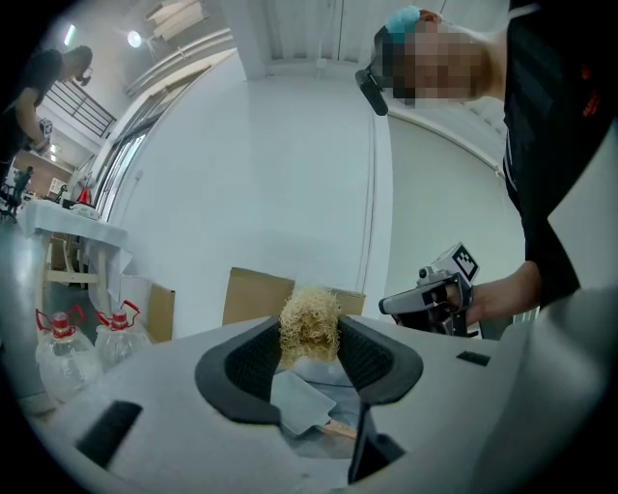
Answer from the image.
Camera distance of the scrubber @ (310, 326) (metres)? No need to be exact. ~0.10m.
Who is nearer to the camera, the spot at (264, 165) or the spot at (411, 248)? The spot at (264, 165).
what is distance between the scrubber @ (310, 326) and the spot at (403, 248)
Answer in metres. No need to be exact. ~1.00m.
